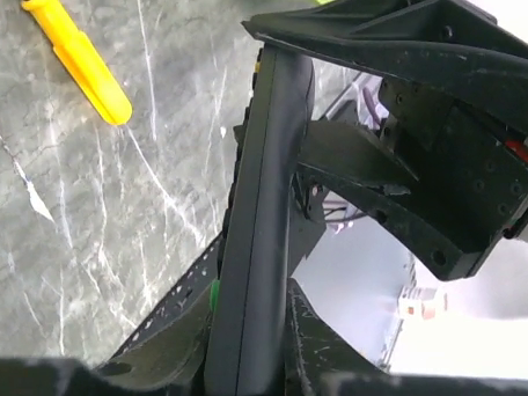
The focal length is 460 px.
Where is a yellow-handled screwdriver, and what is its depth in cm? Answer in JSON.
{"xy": [75, 50], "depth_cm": 24.7}
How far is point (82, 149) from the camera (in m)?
0.274
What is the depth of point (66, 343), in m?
0.275
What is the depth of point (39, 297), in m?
0.257
